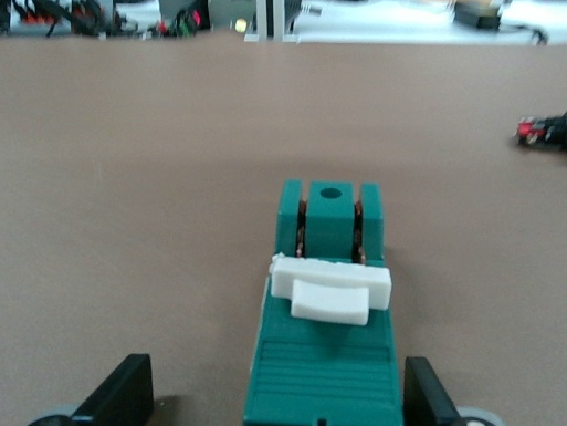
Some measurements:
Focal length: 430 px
The surface at (1, 258) and the switch seen at (325, 374) differ in depth, and the closer of them is the switch seen at (325, 374).
The white lever seen at (329, 287) and the surface at (448, 384) differ in depth, and the closer of them is the white lever seen at (329, 287).
The surface at (109, 261) and the surface at (258, 384) differ in depth, and the closer of them is the surface at (258, 384).
The surface at (184, 206) and the surface at (310, 108) differ in depth, and the closer of them is the surface at (184, 206).
